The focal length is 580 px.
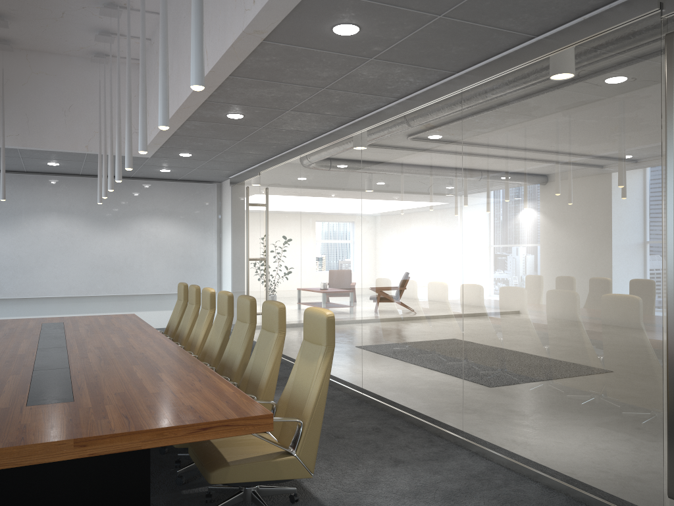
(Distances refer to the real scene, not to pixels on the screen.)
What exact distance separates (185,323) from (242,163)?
12.6 ft

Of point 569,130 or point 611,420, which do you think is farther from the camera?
point 569,130

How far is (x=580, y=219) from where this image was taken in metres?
4.24

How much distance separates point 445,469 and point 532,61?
11.2 ft

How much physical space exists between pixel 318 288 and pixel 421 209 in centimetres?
280

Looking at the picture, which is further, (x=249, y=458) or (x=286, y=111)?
(x=286, y=111)

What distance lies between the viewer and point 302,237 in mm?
9020

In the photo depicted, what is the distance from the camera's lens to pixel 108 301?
1253 cm

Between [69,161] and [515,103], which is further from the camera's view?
[69,161]

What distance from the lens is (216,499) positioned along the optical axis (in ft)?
14.2

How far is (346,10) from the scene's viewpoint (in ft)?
13.3

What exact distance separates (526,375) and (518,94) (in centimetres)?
230

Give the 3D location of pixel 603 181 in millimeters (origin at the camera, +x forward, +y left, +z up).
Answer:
(4073, -1858, 498)

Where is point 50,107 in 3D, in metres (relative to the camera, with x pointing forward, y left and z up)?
(9.18, 4.51, 2.29)

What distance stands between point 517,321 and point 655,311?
1241 millimetres

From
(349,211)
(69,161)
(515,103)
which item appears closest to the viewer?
(515,103)

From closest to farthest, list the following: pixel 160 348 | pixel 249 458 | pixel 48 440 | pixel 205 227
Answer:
pixel 48 440
pixel 249 458
pixel 160 348
pixel 205 227

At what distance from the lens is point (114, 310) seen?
1257 centimetres

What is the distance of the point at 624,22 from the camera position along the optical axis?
389 cm

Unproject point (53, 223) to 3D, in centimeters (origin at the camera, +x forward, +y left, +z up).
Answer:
(1189, 577, 61)

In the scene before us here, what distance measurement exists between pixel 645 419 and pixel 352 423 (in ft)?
10.3

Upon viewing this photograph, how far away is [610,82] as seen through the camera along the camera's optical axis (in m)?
4.02

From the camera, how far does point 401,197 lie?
21.1 ft
